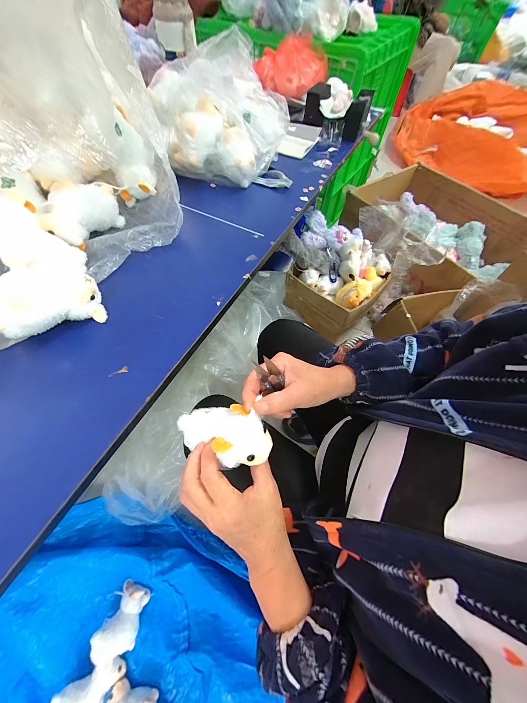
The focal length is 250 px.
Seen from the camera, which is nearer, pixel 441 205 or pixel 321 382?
pixel 321 382

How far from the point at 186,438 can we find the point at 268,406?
0.114 m

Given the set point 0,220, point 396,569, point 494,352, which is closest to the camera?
point 396,569

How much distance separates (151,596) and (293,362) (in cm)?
71.8

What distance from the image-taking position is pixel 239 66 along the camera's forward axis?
17.61 inches

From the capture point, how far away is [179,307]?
1.183ft

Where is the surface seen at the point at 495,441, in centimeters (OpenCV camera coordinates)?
(16.4, 6.4, 17.6)

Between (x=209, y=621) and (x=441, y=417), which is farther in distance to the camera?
(x=209, y=621)

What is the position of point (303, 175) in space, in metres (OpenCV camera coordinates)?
(0.090, -0.396, 0.559)

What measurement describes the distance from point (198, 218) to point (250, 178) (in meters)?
0.143

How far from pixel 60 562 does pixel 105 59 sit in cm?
88.2

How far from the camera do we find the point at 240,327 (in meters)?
0.689

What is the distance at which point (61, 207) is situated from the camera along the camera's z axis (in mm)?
355

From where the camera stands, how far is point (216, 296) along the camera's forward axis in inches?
14.49

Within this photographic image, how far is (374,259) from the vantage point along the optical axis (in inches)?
34.07

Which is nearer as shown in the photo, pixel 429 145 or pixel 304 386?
pixel 304 386

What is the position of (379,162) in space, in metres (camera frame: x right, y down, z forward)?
(0.630, -1.030, 1.354)

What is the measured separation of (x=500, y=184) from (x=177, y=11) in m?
1.754

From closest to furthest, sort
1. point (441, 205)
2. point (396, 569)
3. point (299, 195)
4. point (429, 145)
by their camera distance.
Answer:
point (396, 569), point (299, 195), point (441, 205), point (429, 145)

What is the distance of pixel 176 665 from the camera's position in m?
0.530

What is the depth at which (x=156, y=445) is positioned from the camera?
585 millimetres

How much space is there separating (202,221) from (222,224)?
44 millimetres

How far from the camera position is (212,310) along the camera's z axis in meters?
0.360
